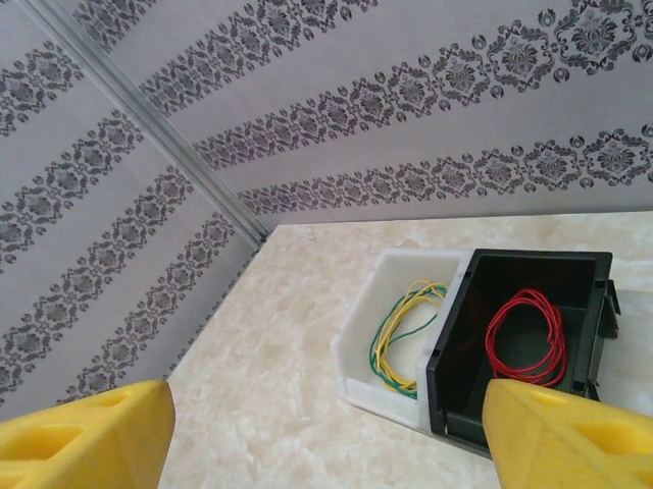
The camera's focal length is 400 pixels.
[request] Find the real distance, not the image one, between the white bin at 363,335 and the black bin at 588,270. I need it in centimetres.
[reply] about 23.6 centimetres
[request] From this vantage point, how far off is the black bin at 588,270 in centimetres?
[reply] about 34.7 centimetres
[request] distance camera pixel 247,75
I need it in centimetres.
[reply] about 57.1 centimetres
[request] What's the distance to pixel 266,240 from the camera position in centimetres?
[reply] about 86.6 centimetres
[request] Camera-wise, pixel 153,358 or the white bin at 363,335, which is closer?
[reply] the white bin at 363,335
